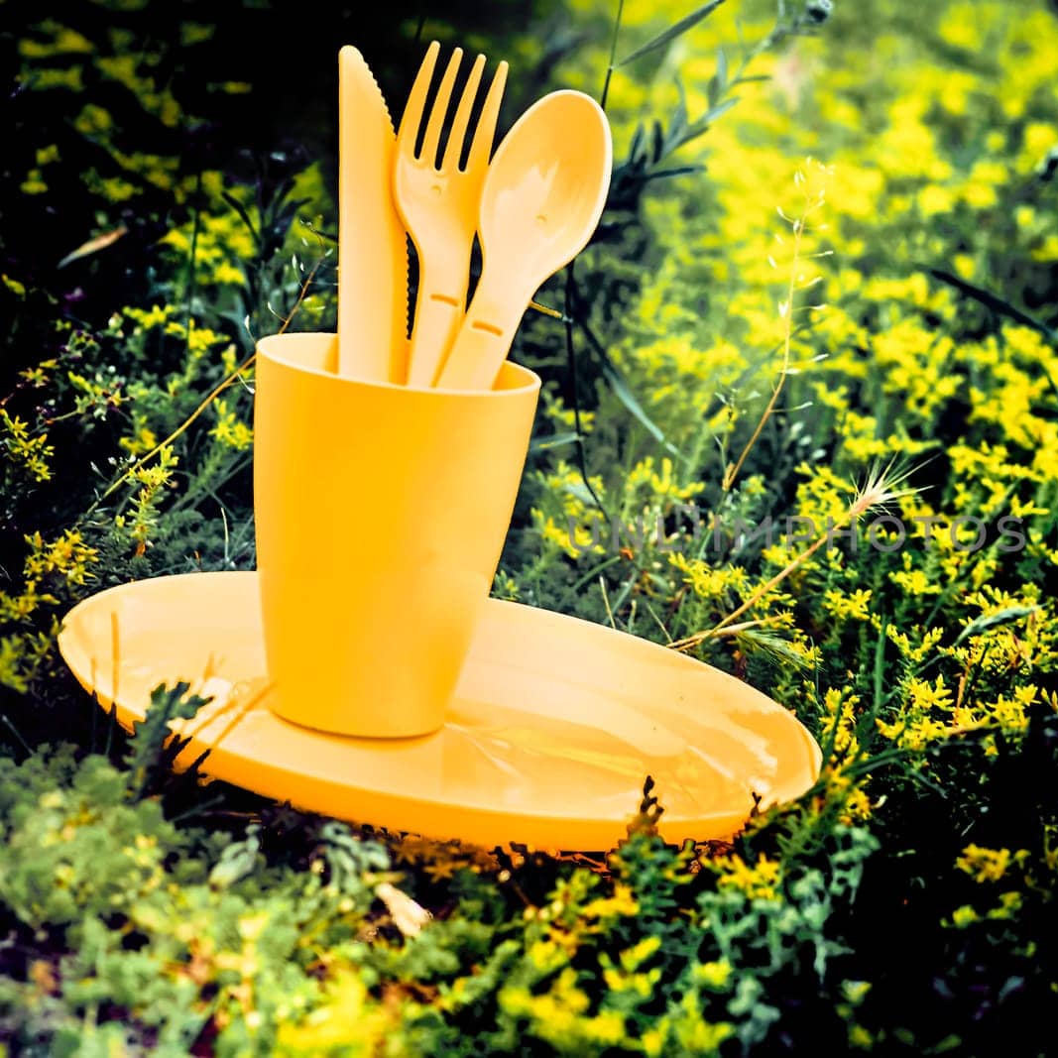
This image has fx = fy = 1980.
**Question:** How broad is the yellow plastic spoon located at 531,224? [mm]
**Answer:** Approx. 32 mm.

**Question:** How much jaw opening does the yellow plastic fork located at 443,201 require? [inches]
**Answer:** Approx. 1.0 in.

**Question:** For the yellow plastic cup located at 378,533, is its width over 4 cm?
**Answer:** Yes.

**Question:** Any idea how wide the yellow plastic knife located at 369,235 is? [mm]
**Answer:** Approx. 19 mm.

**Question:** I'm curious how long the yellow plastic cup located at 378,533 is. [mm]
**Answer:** Approx. 100 mm.

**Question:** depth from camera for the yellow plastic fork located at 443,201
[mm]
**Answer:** Approx. 588 mm.

